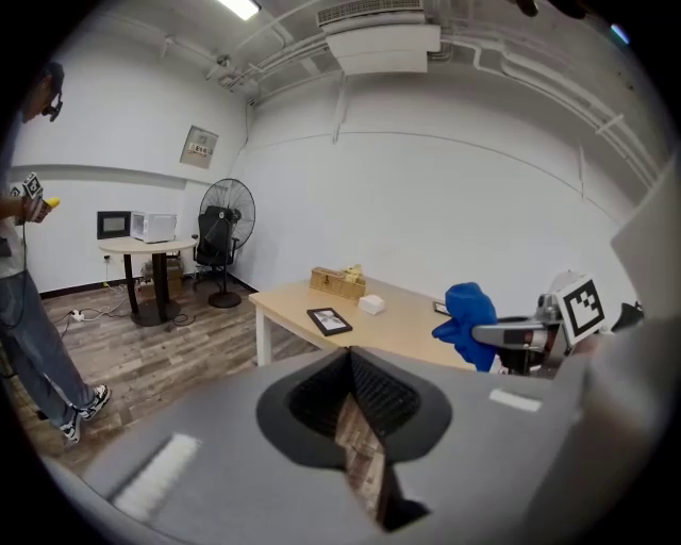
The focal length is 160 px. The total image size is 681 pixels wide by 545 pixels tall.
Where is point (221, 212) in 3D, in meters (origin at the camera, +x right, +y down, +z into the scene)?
(-1.302, -0.645, 1.427)

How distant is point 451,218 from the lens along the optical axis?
3.548 ft

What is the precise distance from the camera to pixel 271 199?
1854 millimetres

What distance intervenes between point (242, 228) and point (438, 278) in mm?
2417

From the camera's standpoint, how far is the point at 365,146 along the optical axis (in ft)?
4.261

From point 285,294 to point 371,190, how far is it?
116.8 cm

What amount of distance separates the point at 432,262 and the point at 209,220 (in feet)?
8.441

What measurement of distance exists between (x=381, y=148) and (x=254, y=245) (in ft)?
6.395

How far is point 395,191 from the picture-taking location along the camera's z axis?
4.090 feet

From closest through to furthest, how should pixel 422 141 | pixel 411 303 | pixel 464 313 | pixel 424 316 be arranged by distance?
pixel 464 313 → pixel 424 316 → pixel 411 303 → pixel 422 141

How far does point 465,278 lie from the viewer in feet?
3.535

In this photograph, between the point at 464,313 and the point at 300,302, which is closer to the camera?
the point at 464,313

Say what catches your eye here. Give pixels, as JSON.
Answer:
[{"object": "round table", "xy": [148, 246]}]

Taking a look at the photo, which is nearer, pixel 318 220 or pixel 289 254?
pixel 318 220

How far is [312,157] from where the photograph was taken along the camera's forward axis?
1550 millimetres

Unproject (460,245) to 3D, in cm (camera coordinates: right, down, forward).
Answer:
(91.5, -20.8, 107.5)

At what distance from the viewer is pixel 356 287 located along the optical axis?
82.6cm

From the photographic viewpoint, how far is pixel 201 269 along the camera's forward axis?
2.039m
